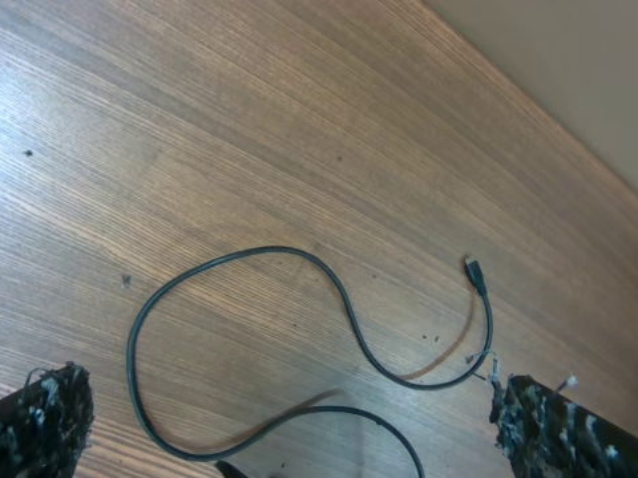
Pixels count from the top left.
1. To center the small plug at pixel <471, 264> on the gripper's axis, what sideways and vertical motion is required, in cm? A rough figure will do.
right 19 cm, down 17 cm
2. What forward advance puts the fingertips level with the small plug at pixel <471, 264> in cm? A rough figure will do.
35 cm
